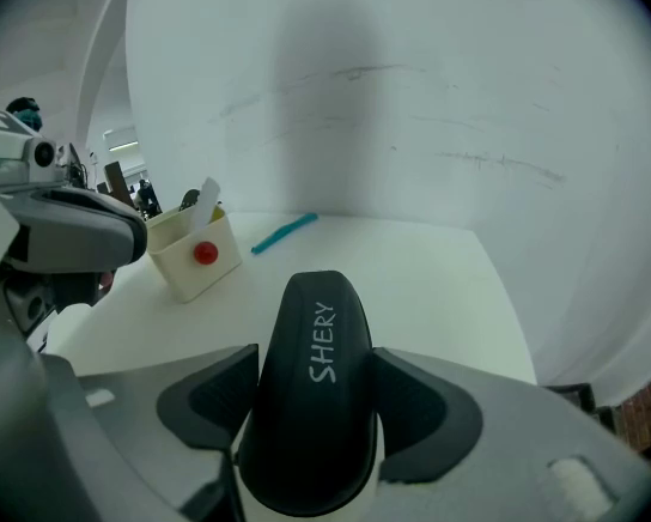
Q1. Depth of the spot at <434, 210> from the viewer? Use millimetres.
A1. roughly 318 mm

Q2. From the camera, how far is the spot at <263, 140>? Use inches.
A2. roughly 13.9 in

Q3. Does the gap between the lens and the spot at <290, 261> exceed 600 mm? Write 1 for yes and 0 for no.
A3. 0

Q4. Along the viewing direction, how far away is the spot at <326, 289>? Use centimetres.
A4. roughly 13.1 cm

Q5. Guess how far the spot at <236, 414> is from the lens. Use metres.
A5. roughly 0.074 m

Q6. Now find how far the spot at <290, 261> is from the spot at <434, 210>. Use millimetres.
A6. roughly 288 mm

